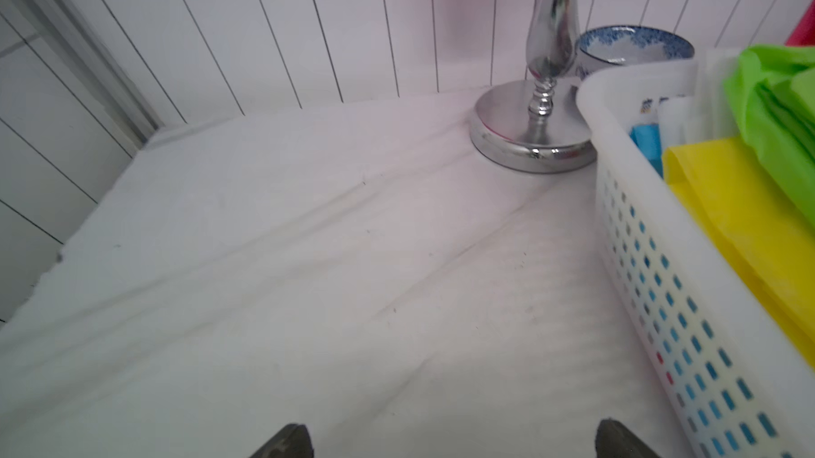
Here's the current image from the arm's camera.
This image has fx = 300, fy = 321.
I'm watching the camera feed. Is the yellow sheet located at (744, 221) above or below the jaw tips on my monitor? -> Above.
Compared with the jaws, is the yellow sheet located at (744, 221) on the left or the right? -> Right.
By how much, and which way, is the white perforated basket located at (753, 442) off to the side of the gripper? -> 11.2 cm right.
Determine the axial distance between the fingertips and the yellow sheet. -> 6.6 cm.
